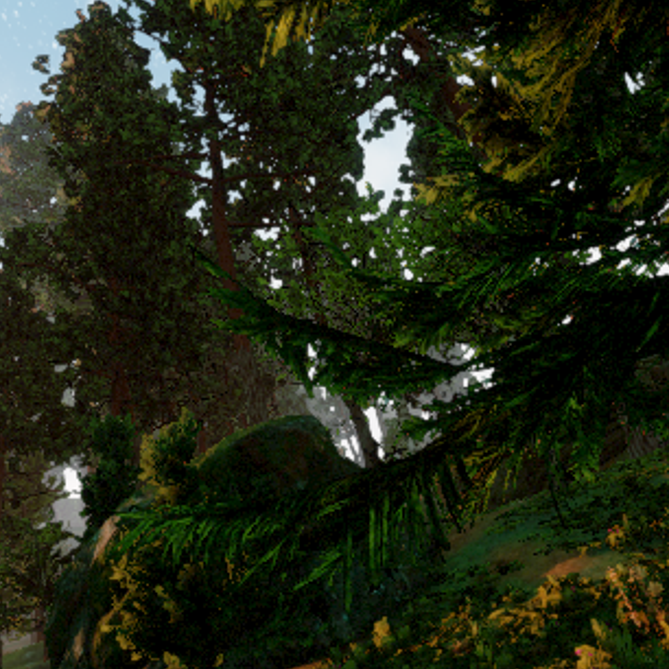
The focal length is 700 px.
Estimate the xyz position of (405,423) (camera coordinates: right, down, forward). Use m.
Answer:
(0.18, 0.22, 1.82)

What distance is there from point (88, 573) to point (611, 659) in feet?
36.7

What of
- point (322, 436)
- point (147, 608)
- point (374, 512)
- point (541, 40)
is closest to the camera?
point (374, 512)

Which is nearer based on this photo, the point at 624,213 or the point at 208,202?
the point at 624,213

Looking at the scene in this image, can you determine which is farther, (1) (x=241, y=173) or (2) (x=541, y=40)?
(1) (x=241, y=173)

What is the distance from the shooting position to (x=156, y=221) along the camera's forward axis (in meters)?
35.3

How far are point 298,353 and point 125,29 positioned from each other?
36984mm

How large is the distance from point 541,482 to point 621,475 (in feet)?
85.7

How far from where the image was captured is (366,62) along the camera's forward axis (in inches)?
1343

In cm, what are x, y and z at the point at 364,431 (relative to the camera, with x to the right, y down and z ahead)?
(158, 525, 3986)

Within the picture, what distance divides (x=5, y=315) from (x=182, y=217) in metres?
12.8

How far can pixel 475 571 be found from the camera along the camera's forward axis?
1438 cm

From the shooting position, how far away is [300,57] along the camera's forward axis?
127 ft

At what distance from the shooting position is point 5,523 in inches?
1657

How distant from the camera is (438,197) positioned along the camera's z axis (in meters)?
9.99

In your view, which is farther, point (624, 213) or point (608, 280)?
point (624, 213)

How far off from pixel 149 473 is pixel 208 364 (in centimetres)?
5293

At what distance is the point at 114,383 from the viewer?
111 feet

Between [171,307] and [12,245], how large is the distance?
35.7 feet

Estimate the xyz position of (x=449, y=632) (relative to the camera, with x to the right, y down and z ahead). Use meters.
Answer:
(1.92, 4.98, 12.37)

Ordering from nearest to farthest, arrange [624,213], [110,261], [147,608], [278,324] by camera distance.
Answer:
1. [278,324]
2. [147,608]
3. [624,213]
4. [110,261]

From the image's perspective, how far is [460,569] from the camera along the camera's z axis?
593 inches

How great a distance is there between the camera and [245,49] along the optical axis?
1283 inches
